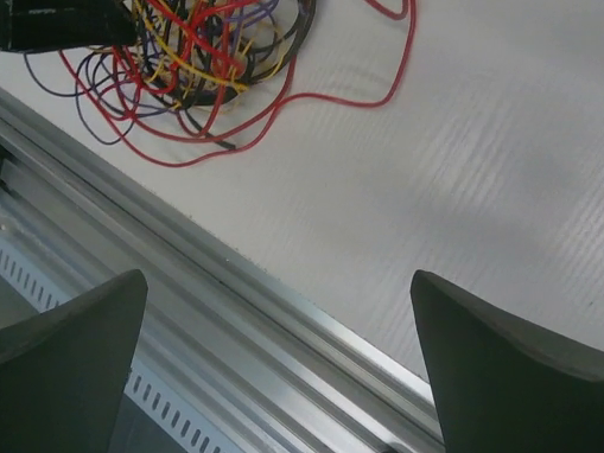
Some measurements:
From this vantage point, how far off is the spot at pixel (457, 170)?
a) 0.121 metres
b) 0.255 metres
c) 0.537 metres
b

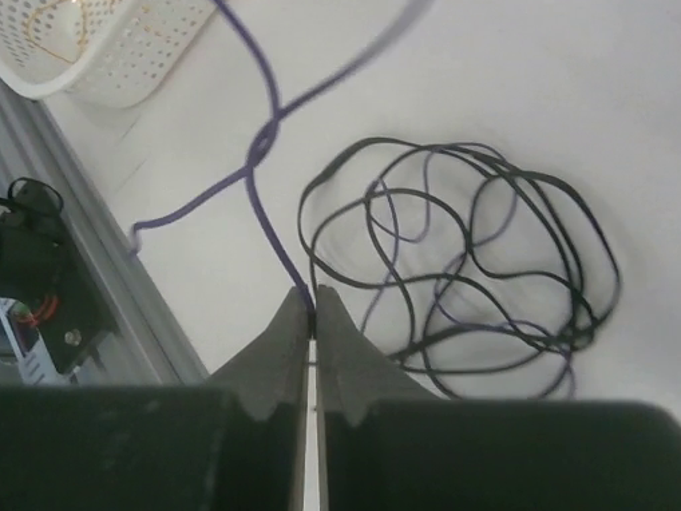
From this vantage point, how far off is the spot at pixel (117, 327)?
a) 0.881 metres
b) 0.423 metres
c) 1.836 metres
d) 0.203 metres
b

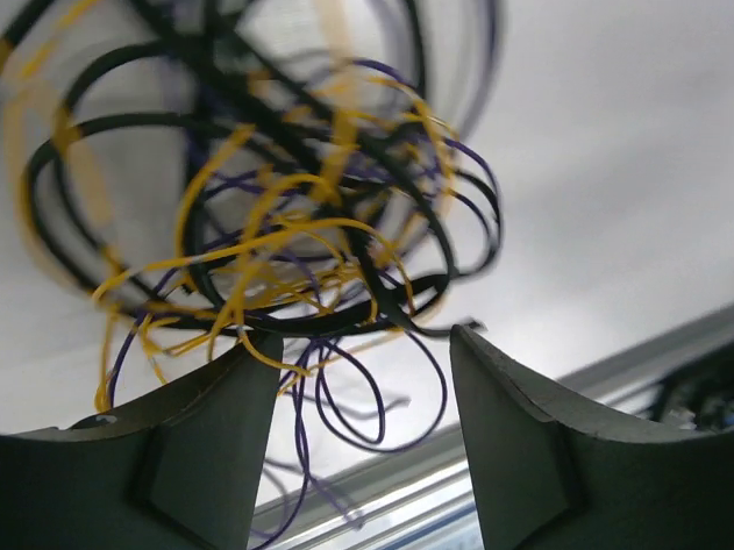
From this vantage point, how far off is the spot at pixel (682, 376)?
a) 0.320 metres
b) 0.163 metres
a

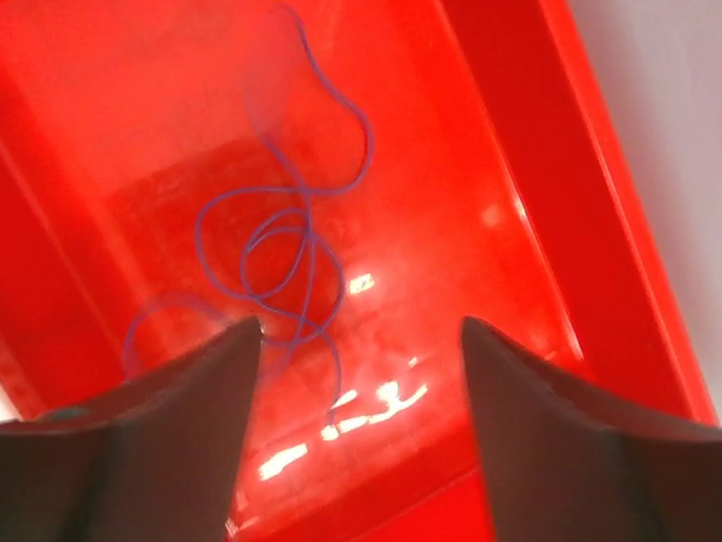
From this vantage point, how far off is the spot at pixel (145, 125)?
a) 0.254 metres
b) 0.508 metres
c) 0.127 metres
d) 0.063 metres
a

